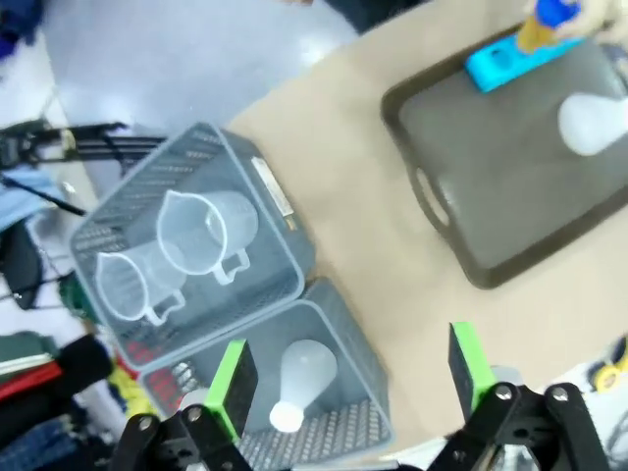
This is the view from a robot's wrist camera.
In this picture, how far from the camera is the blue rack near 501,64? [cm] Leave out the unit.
34.5

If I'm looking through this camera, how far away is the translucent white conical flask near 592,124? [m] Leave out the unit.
0.317

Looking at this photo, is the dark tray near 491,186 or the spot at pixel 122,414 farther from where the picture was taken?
spot at pixel 122,414

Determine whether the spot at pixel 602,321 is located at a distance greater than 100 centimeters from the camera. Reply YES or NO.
NO

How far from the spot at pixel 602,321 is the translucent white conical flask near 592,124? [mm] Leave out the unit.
314

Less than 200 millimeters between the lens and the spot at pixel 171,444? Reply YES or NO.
YES

